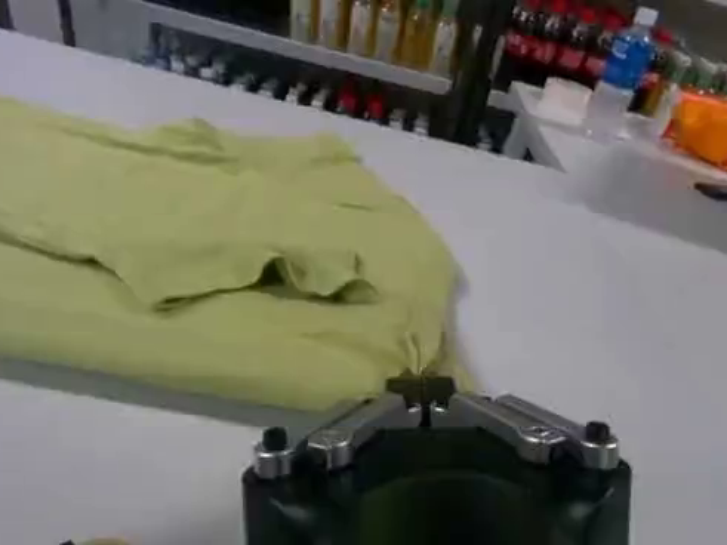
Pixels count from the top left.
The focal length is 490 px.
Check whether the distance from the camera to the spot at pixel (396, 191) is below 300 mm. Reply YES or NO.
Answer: NO
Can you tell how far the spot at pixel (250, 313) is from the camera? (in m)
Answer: ~0.288 m
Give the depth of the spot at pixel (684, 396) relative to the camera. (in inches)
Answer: ~11.8 in
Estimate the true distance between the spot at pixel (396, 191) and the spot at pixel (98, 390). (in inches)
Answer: ~12.1 in
